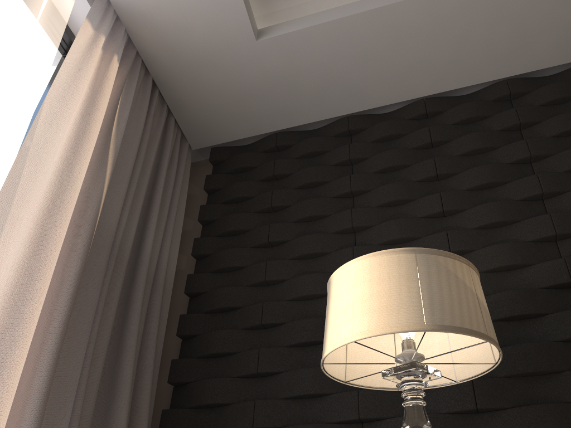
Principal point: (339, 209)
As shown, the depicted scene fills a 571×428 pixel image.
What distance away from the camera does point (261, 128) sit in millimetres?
2641

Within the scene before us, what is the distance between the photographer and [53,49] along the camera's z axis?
5.61 ft

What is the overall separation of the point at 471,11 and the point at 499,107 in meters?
0.47

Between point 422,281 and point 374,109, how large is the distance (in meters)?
1.65

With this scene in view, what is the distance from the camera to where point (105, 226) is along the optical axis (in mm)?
1815

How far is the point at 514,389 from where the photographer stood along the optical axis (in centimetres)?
162

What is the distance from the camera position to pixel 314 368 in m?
1.84

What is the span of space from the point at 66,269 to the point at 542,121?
198cm

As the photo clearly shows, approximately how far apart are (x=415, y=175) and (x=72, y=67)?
4.71 feet

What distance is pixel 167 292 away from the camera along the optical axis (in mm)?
2246

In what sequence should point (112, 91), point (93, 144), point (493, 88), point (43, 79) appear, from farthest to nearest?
point (493, 88), point (112, 91), point (93, 144), point (43, 79)

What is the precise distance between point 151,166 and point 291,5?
3.22ft

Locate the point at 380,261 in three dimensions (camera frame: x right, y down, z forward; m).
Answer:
(0.10, 0.13, 1.22)

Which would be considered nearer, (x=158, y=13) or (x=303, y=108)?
(x=158, y=13)

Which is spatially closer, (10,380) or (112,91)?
(10,380)

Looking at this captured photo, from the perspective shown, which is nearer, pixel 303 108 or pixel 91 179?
pixel 91 179

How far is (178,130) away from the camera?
265cm

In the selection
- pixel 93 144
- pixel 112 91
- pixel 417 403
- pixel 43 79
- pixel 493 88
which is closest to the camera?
pixel 417 403

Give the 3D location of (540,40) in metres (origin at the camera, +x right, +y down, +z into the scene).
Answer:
(0.91, -0.76, 2.22)

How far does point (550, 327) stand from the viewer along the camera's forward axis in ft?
5.57

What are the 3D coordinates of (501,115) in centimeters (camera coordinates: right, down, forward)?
(75, -43, 228)

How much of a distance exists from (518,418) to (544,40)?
161 cm

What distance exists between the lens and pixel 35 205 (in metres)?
1.52
